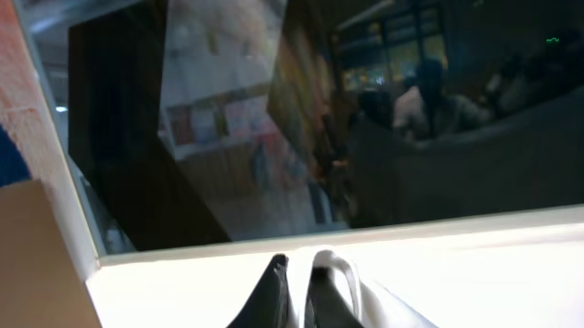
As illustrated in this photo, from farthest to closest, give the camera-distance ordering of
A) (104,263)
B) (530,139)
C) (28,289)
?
(104,263) > (28,289) > (530,139)

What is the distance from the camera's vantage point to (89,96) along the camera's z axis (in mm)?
537

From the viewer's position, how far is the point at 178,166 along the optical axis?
530 millimetres

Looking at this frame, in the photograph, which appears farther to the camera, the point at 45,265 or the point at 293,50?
the point at 45,265

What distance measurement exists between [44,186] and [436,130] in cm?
65.9

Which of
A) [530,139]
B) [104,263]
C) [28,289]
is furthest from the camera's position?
[104,263]

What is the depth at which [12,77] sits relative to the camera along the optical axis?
0.507m

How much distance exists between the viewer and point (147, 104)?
515mm

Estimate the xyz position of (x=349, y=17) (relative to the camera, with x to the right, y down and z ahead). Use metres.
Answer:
(0.080, -0.202, 0.411)

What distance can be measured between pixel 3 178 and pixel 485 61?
0.733 metres

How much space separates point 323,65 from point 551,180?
1.159 ft

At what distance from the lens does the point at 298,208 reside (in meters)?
0.498

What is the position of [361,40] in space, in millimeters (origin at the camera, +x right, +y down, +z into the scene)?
(97, -172, 415)

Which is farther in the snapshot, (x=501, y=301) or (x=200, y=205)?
(x=200, y=205)

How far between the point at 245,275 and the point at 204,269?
0.076 meters

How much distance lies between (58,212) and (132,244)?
13.8 cm

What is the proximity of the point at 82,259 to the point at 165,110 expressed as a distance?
344mm

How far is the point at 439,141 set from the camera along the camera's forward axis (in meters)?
0.425

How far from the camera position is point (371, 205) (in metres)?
0.469

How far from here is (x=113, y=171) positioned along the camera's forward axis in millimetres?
564

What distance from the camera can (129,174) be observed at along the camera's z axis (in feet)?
1.830

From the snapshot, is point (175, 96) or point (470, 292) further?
point (175, 96)

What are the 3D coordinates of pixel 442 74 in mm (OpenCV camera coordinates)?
(204, -121, 403)
